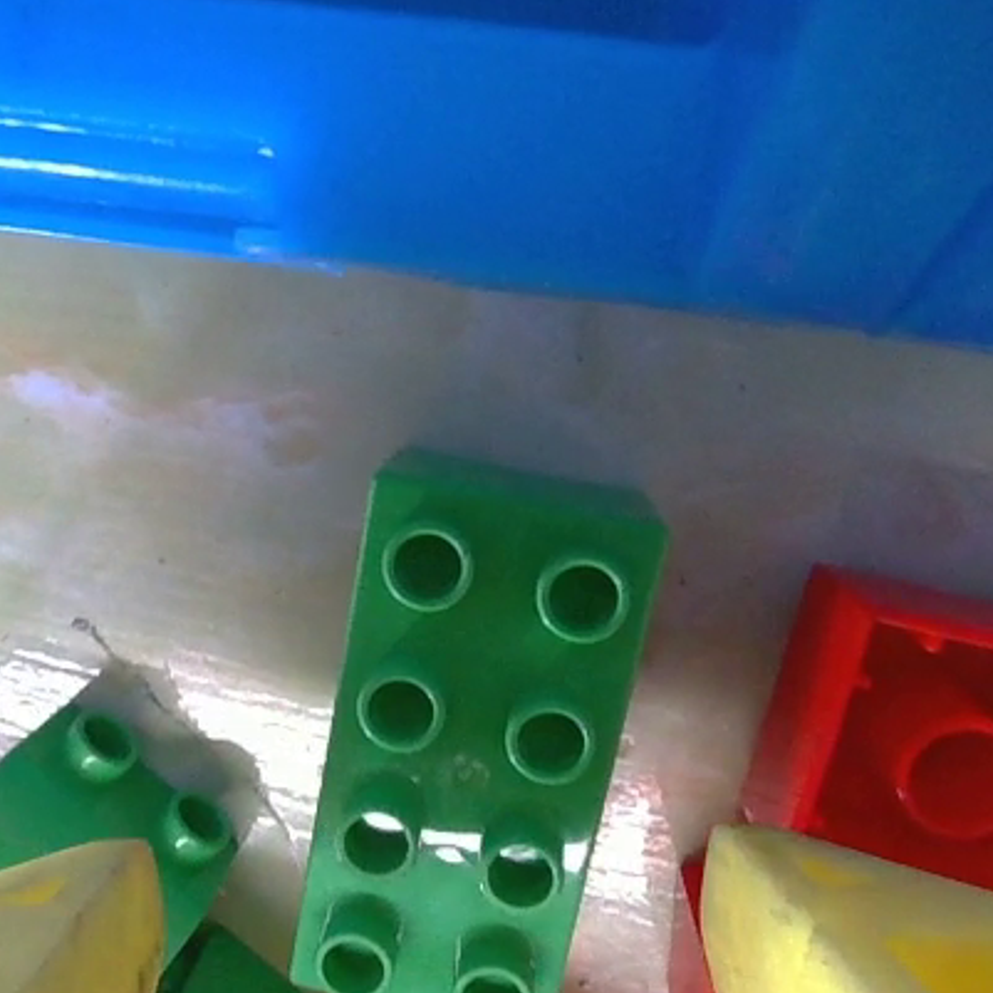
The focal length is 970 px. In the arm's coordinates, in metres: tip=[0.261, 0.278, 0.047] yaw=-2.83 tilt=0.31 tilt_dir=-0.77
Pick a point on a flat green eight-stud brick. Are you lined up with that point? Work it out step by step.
Flat green eight-stud brick: at (481, 736)
Going straight down, the gripper lands at: (449, 809)
Gap right in the image ≈ 0.004 m
Gap up in the image ≈ 0.008 m
Image right, in the arm's axes = (cos(yaw), sin(yaw)) = (cos(-2.83), sin(-2.83)) = (-0.952, -0.307)
Image up, in the arm's axes = (-sin(yaw), cos(yaw)) = (0.307, -0.952)
Move = gap right * image right + gap up * image up = 0.004 * (-0.952, -0.307) + 0.008 * (0.307, -0.952) = (-0.001, -0.009) m
Goal = tip + move = (0.261, 0.278) + (-0.001, -0.009) = (0.260, 0.269) m
Length of the move = sqrt((-0.001)^2 + (-0.009)^2) = 0.009 m
Lined up (within 0.02 m)? 0.009 < 0.02, so yes
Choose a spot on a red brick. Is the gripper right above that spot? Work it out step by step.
Red brick: at (976, 749)
Going straight down, the gripper lands at: (449, 809)
Gap right in the image ≈ 0.055 m
Gap up in the image ≈ 0.008 m
Image right, in the arm's axes = (cos(yaw), sin(yaw)) = (cos(-2.83), sin(-2.83)) = (-0.952, -0.307)
Image up, in the arm's axes = (-sin(yaw), cos(yaw)) = (0.307, -0.952)
Move = gap right * image right + gap up * image up = 0.055 * (-0.952, -0.307) + 0.008 * (0.307, -0.952) = (-0.050, -0.025) m
Goal = tip + move = (0.261, 0.278) + (-0.050, -0.025) = (0.211, 0.253) m
Length of the move = sqrt((-0.050)^2 + (-0.025)^2) = 0.056 m
Lined up (within 0.02 m)? 0.056 >= 0.02, so no
